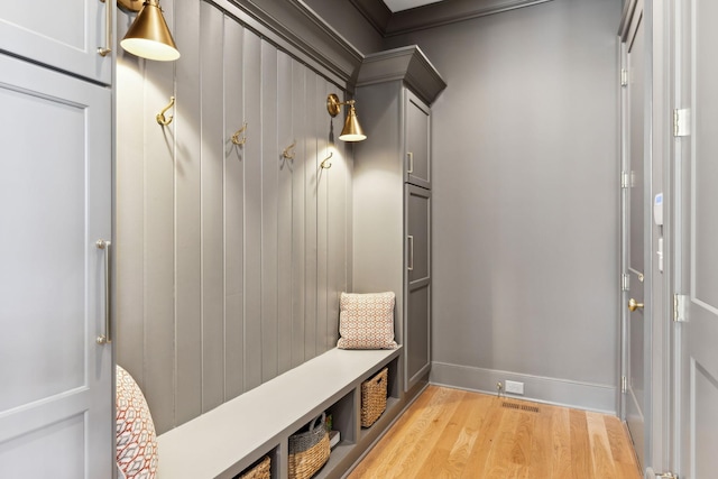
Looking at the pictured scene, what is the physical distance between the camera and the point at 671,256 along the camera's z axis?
149 centimetres

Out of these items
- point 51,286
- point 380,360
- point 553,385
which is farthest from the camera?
point 553,385

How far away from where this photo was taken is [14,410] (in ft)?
2.86

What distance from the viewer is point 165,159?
5.34 feet

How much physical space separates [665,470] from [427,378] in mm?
1932

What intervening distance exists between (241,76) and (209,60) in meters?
0.20

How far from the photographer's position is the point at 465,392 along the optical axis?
3270mm

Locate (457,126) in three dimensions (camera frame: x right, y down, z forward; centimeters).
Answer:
(75, -86, 331)

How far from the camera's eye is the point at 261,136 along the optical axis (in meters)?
2.13

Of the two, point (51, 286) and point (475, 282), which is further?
point (475, 282)

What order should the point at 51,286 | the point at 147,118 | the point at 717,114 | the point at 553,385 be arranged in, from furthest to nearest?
1. the point at 553,385
2. the point at 147,118
3. the point at 717,114
4. the point at 51,286

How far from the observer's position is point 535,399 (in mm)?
3094

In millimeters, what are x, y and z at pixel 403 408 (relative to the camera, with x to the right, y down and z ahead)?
(295, 1129, 2906)

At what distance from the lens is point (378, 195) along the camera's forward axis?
2938 millimetres

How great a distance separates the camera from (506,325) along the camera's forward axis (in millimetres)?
3186

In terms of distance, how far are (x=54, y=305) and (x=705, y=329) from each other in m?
1.66

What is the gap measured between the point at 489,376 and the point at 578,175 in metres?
1.56

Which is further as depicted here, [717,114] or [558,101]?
[558,101]

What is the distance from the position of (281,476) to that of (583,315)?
227 cm

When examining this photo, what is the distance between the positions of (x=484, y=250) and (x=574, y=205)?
2.24 ft

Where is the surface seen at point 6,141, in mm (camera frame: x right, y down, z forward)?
(-705, -195, 872)

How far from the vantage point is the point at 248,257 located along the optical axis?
2.05m

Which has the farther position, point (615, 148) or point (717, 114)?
point (615, 148)
